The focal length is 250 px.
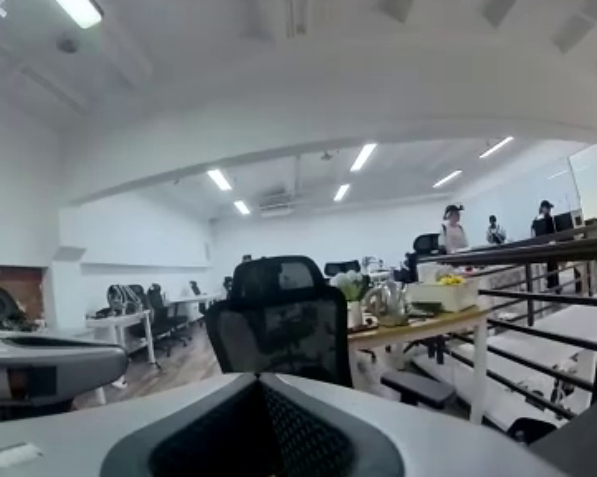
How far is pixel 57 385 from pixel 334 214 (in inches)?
215.15

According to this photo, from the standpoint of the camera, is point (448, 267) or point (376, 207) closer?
point (448, 267)

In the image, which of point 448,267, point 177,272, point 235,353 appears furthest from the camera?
point 177,272

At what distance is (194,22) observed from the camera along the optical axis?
1.831m

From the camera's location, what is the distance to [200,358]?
305.3cm

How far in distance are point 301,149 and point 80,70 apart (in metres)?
2.464

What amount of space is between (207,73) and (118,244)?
104.28 inches

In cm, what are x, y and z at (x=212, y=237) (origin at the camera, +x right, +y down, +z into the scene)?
(-189.7, -2.4, 530.5)

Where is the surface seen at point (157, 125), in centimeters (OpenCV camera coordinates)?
(-136.0, -114.6, 212.1)

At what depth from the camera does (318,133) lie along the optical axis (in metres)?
2.121

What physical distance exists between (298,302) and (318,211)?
4.652m

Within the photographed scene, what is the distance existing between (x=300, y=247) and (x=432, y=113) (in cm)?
369.4

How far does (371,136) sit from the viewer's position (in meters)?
2.170

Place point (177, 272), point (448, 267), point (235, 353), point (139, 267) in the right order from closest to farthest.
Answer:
point (235, 353) → point (448, 267) → point (139, 267) → point (177, 272)

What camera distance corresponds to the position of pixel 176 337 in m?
4.144

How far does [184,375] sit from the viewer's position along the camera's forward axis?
2.477 m

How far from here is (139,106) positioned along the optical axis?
2.143 m

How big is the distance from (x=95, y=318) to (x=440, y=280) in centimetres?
338.6

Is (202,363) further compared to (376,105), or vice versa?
(202,363)

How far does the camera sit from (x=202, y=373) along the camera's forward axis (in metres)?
2.517

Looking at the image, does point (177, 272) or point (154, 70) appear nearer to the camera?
point (154, 70)

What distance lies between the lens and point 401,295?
1.192 m

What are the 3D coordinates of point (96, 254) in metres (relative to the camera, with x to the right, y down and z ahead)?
(-2.604, 0.186, 2.619)
